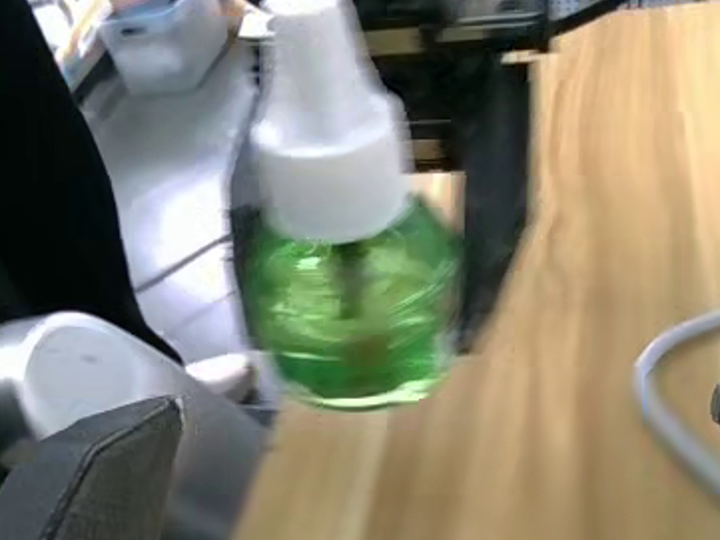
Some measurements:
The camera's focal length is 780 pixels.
Pixel <316, 198> lies at roughly 14 cm from the camera.
Of pixel <631, 266> and pixel <104, 519>, the shallower in depth is pixel <104, 519>.
Pixel <387, 441> sits 33 cm from the camera.
Seen from the camera, pixel <220, 433> lies at a depth of 46 cm.
The distance from the camera to pixel <74, 176> comes out to 84 cm.
